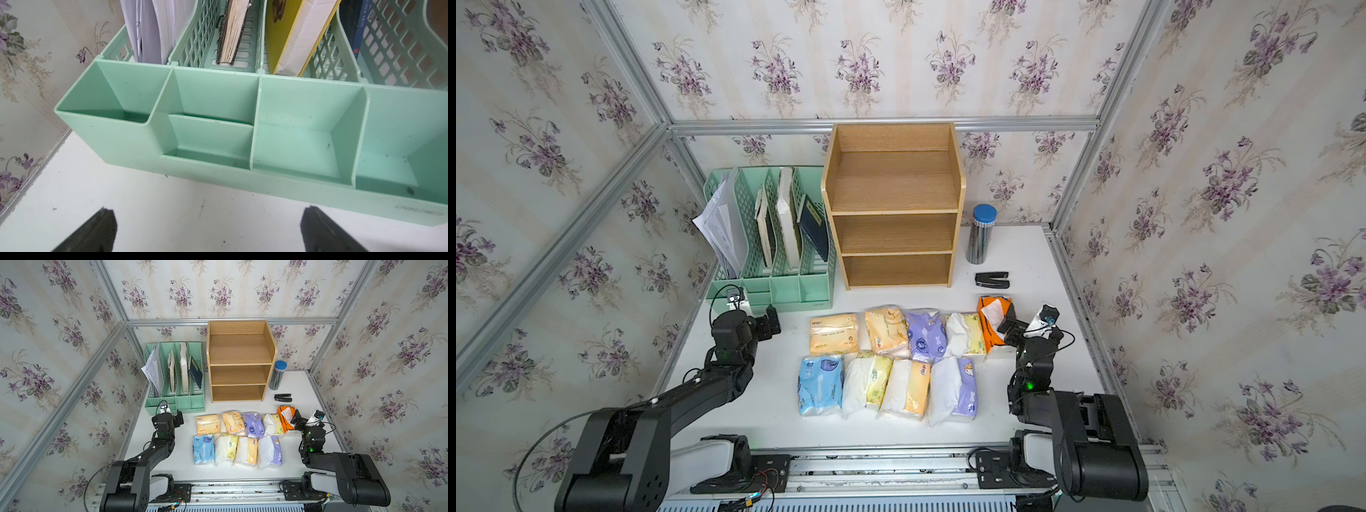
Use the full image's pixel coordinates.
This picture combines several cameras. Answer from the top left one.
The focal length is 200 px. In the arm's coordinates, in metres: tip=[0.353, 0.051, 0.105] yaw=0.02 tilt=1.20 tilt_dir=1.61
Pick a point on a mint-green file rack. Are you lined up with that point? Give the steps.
Mint-green file rack: at (236, 175)
Going straight down, the gripper lands at: (216, 250)
Error right in the image ≈ 0.020 m
Error up in the image ≈ 0.048 m
Image right, in the arm's axes = (cos(yaw), sin(yaw)) = (cos(0.02), sin(0.02)) = (1.000, 0.020)
Image up, in the arm's axes = (-sin(yaw), cos(yaw)) = (-0.020, 1.000)
Move = error right × image right + error up × image up = 0.020 × (1.000, 0.020) + 0.048 × (-0.020, 1.000) = (0.019, 0.048) m
Target = tip + move = (0.353, 0.051) + (0.019, 0.048) = (0.372, 0.099) m
Length of the move = √(0.019² + 0.048²) = 0.052 m
Lined up (within 0.02 m)? 0.052 ≥ 0.02, so no
